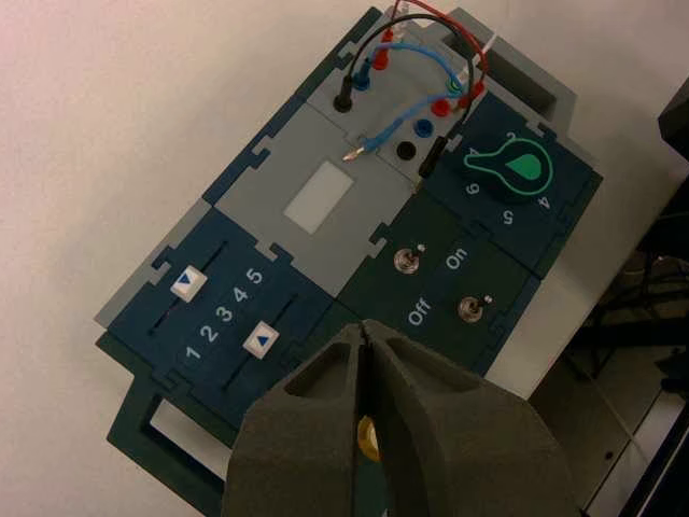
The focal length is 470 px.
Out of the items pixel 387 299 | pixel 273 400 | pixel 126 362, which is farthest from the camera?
pixel 387 299

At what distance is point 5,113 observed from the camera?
1.236 feet

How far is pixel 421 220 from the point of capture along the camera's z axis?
1.065 feet

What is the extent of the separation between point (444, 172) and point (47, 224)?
311 millimetres

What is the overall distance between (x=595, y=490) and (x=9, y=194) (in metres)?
0.608

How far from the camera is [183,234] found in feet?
0.967

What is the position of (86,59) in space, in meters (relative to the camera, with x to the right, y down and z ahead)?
(-0.224, -0.173, 0.398)

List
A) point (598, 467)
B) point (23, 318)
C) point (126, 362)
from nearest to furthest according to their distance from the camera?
point (126, 362) → point (23, 318) → point (598, 467)

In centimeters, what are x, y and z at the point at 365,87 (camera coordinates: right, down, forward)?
(1.5, -12.3, 33.7)

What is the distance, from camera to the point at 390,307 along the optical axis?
0.308 m

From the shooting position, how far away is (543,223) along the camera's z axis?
1.111ft

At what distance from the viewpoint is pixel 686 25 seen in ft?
1.698

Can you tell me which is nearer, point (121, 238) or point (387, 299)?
point (387, 299)

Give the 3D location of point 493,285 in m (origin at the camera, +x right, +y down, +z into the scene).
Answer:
(0.102, 0.019, 0.323)

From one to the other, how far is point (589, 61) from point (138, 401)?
51.9 cm

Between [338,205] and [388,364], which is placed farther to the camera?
[338,205]

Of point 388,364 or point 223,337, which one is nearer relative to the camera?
point 388,364

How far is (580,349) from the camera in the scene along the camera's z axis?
64.8 centimetres

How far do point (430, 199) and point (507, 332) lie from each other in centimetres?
10.5

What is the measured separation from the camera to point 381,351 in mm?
113

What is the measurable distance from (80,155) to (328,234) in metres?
0.231

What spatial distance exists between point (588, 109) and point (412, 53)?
9.01 inches

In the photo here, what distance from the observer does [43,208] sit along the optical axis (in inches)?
14.43
